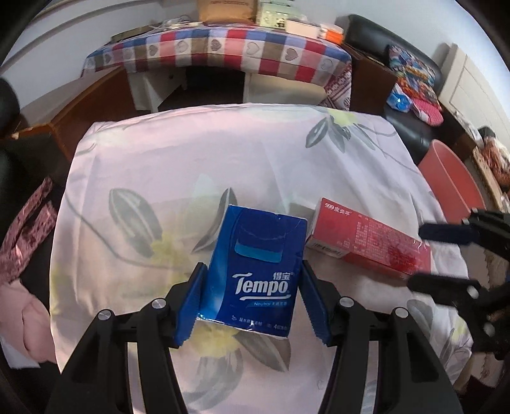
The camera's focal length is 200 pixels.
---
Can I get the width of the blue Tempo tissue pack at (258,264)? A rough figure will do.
0.05 m.
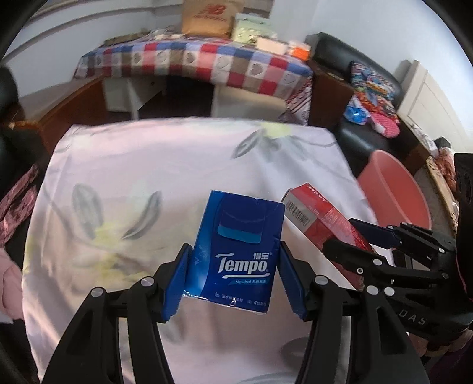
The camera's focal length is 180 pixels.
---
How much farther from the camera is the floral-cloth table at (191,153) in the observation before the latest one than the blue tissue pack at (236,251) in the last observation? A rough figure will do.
0.09 m.
